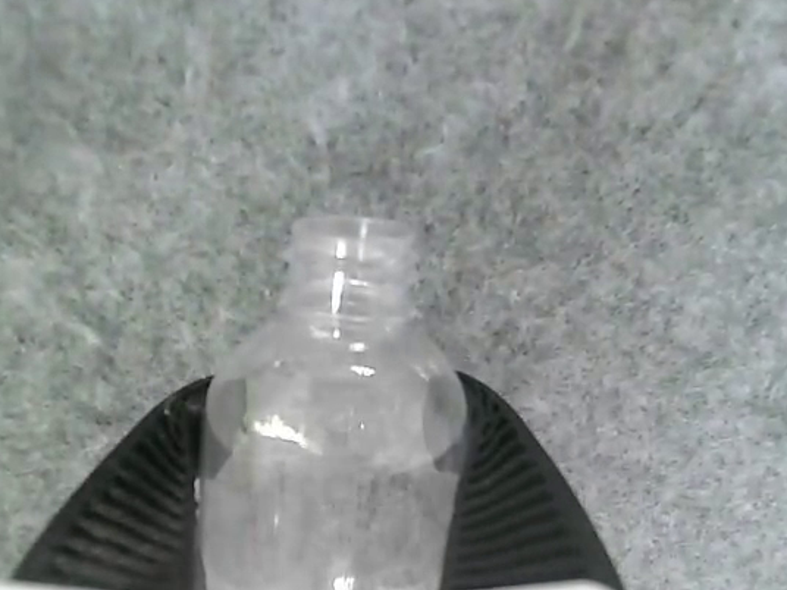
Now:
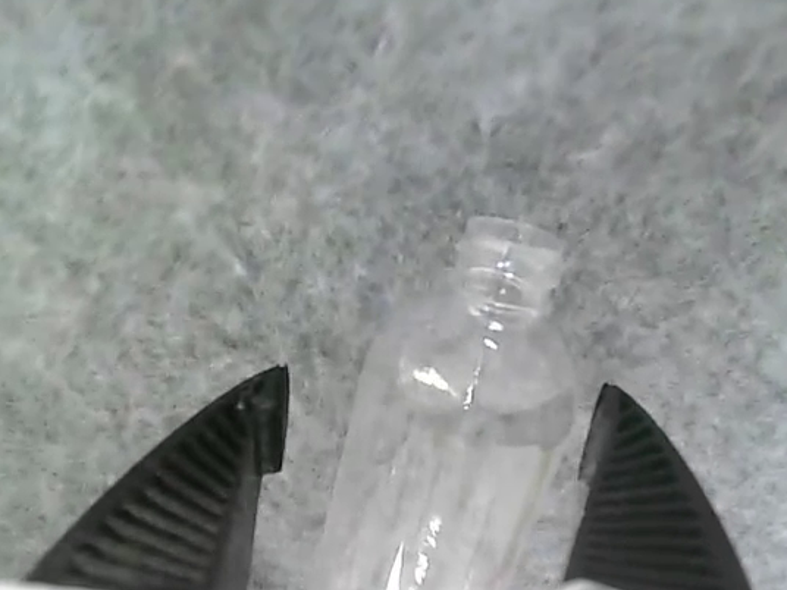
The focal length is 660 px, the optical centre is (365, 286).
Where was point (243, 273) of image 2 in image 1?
[98, 342]
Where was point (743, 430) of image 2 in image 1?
[674, 406]
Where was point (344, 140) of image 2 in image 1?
[175, 180]
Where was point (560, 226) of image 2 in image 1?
[426, 228]
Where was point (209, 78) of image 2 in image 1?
[9, 141]
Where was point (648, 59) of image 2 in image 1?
[470, 42]
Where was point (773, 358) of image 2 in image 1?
[682, 324]
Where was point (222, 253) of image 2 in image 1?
[70, 324]
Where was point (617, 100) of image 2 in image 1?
[450, 89]
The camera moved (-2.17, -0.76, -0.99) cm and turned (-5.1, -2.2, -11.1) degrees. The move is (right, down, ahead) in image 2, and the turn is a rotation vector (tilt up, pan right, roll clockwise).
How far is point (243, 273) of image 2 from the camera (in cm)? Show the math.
Same point in image 1: (98, 342)
Lens distortion: small
With the camera's turn undone = (98, 342) rotated by (5.1, 2.2, 11.1) degrees = (127, 234)
Shift in x = 127 - 243 = -116 px
Pixels from centre = 127 - 365 = -238 px
Depth = (focal length * move right - pixels from centre * move ahead) / shift = (660 * (-2.17) - (-238) * (-0.99)) / (-116) = (-1432.2 - 235.62) / (-116) = -1667.82 / (-116) = 14.4 cm
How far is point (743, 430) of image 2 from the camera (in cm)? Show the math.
Same point in image 1: (674, 406)
Lens distortion: small
With the camera's turn undone = (674, 406) rotated by (5.1, 2.2, 11.1) degrees = (676, 408)
Shift in x = 676 - 743 = -67 px
Pixels from centre = 676 - 365 = 311 px
Depth = (focal length * move right - pixels from centre * move ahead) / shift = (660 * (-2.17) - 311 * (-0.99)) / (-67) = (-1432.2 - (-307.89)) / (-67) = -1124.31 / (-67) = 16.8 cm
